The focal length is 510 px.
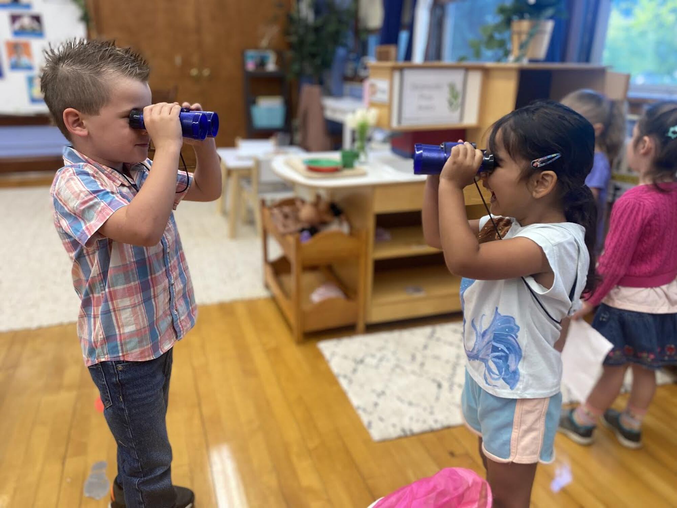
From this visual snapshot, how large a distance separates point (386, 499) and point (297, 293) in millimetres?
1119

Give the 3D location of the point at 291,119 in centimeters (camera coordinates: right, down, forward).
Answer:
(-53, -152, 582)

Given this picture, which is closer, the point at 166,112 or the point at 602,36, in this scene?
the point at 166,112

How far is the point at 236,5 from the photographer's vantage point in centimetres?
530

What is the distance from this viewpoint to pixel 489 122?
2.05 metres

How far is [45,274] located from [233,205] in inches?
47.4

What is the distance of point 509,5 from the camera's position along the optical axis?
7.29 ft

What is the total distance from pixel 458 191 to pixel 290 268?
1.94m

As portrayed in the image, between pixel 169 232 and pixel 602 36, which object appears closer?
pixel 169 232

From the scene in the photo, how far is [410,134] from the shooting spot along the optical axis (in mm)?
2301

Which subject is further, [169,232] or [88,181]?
[169,232]

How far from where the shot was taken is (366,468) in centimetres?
154

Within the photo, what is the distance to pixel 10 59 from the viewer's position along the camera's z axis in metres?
4.92

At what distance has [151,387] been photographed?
105 centimetres

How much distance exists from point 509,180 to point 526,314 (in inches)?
9.6

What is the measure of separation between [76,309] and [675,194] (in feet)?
7.73

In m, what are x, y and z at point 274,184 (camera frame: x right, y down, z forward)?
(-0.44, -0.47, 3.49)

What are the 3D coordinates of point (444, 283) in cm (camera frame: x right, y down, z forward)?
(51, 14, 248)

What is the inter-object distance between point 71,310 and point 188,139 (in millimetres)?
1888

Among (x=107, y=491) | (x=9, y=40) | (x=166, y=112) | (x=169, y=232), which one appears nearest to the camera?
(x=166, y=112)

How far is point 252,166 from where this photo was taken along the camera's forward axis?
11.4ft

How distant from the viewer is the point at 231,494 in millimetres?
1441

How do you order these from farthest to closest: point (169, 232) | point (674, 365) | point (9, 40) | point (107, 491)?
point (9, 40)
point (674, 365)
point (107, 491)
point (169, 232)
